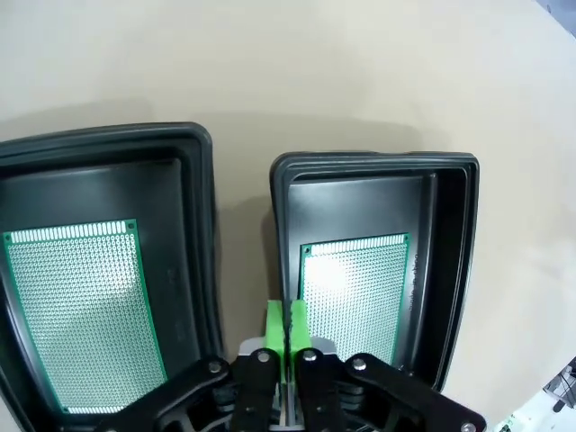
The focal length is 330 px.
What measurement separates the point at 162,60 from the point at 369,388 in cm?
16.6

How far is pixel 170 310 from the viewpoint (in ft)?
0.525

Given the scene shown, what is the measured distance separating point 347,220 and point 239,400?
107mm

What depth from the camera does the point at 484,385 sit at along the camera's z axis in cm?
29.7

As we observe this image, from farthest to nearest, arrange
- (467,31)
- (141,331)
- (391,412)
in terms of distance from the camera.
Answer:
1. (467,31)
2. (141,331)
3. (391,412)

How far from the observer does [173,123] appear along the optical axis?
118 mm

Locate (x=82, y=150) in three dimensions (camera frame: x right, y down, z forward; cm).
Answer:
(-8.4, -2.8, 11.2)

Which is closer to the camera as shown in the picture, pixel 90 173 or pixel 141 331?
pixel 90 173

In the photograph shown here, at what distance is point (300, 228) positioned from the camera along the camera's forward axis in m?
0.158

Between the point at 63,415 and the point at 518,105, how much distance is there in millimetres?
440

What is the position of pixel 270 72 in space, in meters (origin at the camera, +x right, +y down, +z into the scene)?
(-0.010, -0.078, 0.159)

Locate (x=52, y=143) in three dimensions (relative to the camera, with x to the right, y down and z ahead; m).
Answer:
(-0.091, -0.030, 0.100)

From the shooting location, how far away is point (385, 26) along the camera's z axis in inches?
6.96

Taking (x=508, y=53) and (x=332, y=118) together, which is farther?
(x=508, y=53)

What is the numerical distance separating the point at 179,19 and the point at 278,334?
15.8 cm

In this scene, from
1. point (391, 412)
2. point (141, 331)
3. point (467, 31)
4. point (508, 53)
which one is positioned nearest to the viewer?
point (391, 412)

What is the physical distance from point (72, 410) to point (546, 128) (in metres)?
0.486

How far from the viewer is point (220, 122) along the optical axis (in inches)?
6.11

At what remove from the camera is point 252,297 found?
6.96 inches

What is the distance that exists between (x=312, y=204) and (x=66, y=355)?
0.537 ft

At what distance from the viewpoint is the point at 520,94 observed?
0.776 feet

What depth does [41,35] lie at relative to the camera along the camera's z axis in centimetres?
11.2

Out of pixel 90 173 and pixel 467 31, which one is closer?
pixel 90 173
